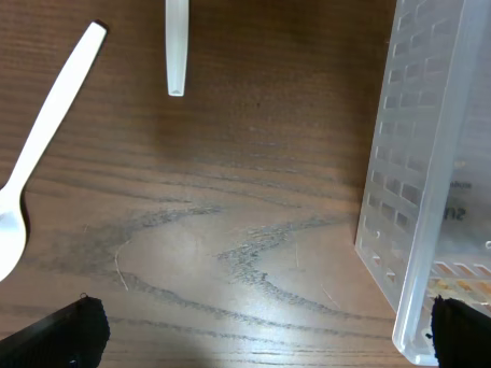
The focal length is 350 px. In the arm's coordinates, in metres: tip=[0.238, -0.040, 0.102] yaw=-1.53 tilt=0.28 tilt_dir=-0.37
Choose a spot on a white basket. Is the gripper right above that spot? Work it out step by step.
White basket: at (489, 156)
Going straight down, the gripper lands at: (242, 213)
Error right in the image ≈ 0.151 m
Error up in the image ≈ 0.034 m
Image right, in the arm's axes = (cos(yaw), sin(yaw)) = (cos(-1.53), sin(-1.53)) = (0.041, -0.999)
Image up, in the arm's axes = (-sin(yaw), cos(yaw)) = (0.999, 0.041)
Move = error right · image right + error up · image up = 0.151 · (0.041, -0.999) + 0.034 · (0.999, 0.041) = (0.040, -0.149) m
Target = tip + move = (0.238, -0.040) + (0.040, -0.149) = (0.278, -0.189) m
Length of the move = √(0.040² + (-0.149)²) = 0.154 m
Lined up (within 0.02 m)? 0.154 ≥ 0.02, so no
